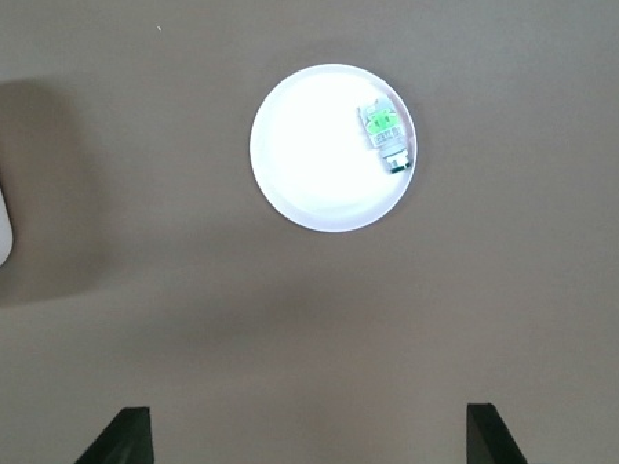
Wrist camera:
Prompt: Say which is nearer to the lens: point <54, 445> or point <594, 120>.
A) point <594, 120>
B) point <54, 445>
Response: A

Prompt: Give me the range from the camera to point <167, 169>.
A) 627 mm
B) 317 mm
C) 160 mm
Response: A

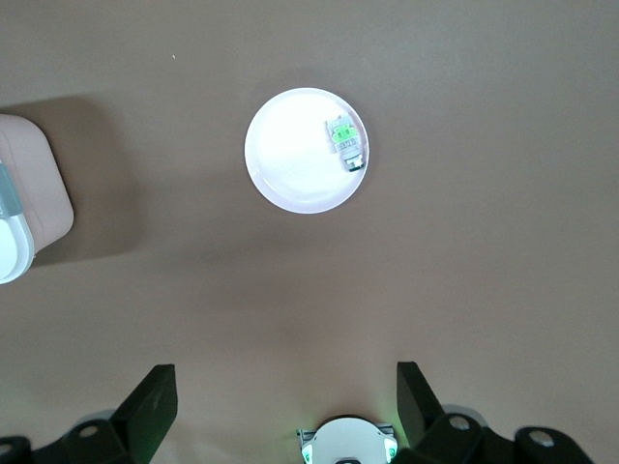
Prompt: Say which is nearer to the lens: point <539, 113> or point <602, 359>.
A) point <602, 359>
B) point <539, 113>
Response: B

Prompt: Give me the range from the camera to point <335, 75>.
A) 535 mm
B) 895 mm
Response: A

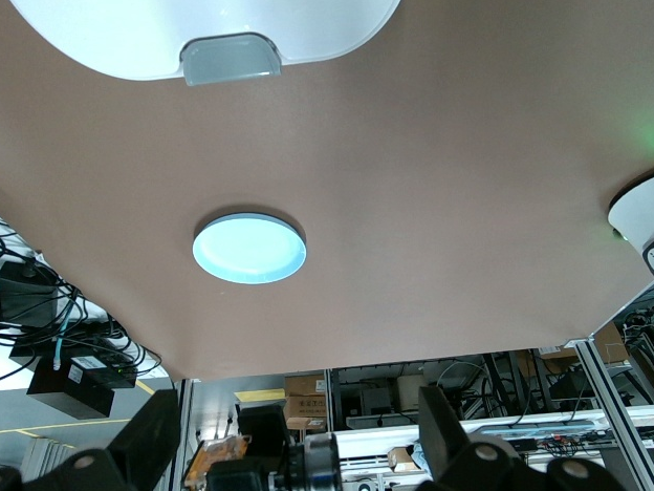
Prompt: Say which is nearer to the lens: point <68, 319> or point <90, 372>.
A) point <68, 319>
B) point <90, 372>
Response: A

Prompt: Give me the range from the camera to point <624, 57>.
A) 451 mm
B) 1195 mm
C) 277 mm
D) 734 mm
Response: A

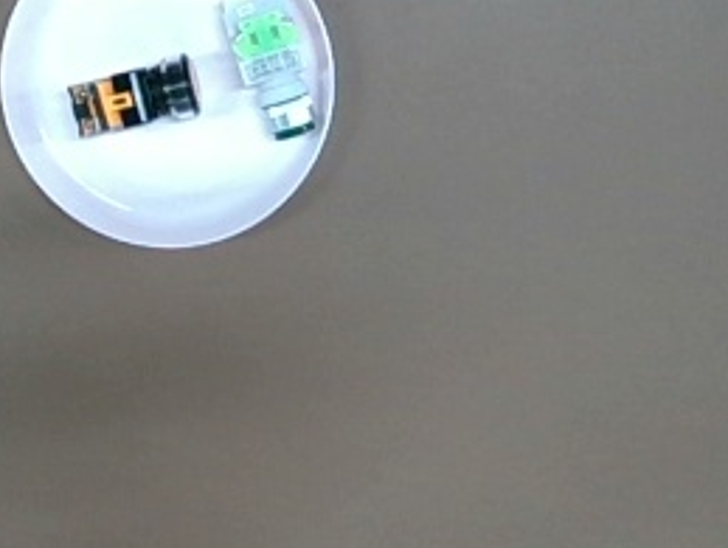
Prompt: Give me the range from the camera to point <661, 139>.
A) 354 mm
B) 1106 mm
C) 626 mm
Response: C

